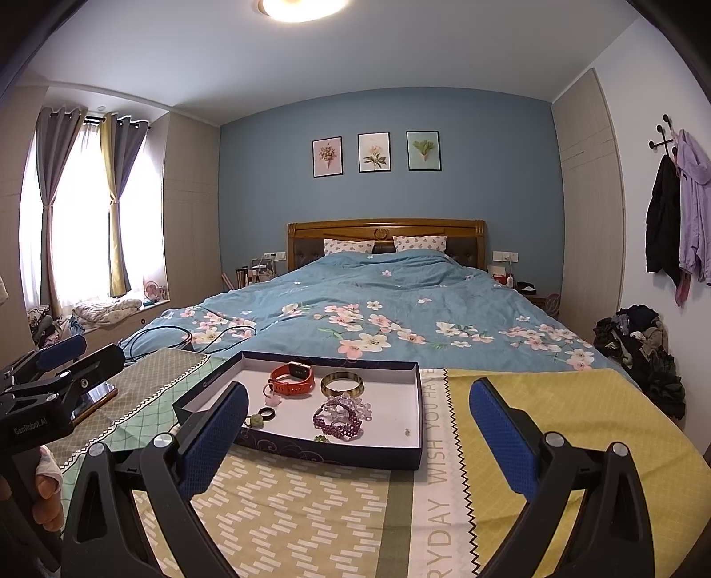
Distance to the surface at column 321, row 214 exceeds distance to the surface at column 346, row 320 by how much?
A) 86 cm B) 166 cm
=> B
Distance to the surface at column 341, row 89 exceeds distance to the surface at column 477, row 528 by how much?
A) 105 cm B) 188 cm C) 339 cm
=> B
Distance to the surface at column 305, row 254 exceeds distance to the surface at column 446, row 279 by how much?
A) 72 cm B) 38 cm C) 258 cm D) 137 cm
=> A
Estimate the camera's range to the surface at column 430, row 432.
A) 29 cm B) 19 cm C) 44 cm
=> A
